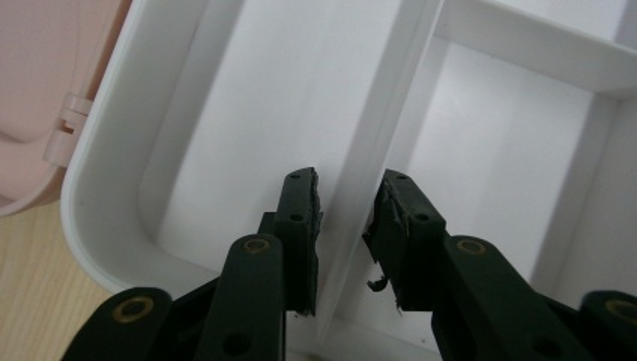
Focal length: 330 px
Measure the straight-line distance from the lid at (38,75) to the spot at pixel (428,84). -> I'd say 14.9cm.
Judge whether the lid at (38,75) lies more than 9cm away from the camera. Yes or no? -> yes
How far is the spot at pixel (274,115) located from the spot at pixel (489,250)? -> My estimate is 7.9cm.
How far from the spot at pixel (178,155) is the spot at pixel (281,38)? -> ~5.5cm
